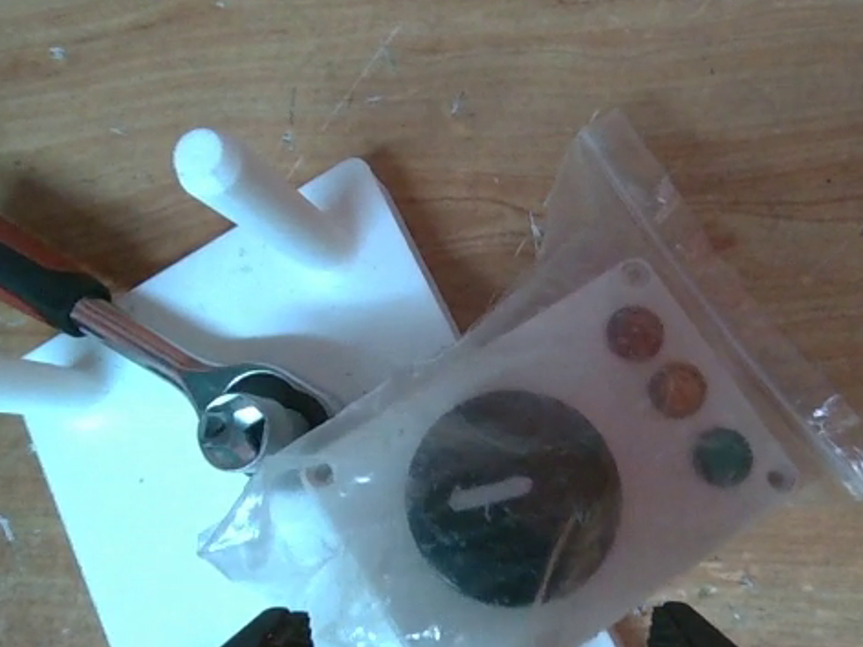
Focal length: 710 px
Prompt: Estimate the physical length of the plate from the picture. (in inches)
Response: 3.6

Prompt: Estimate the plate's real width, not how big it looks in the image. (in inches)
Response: 2.3

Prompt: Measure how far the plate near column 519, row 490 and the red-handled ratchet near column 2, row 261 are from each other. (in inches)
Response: 6.3

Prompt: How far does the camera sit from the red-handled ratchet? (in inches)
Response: 7.4

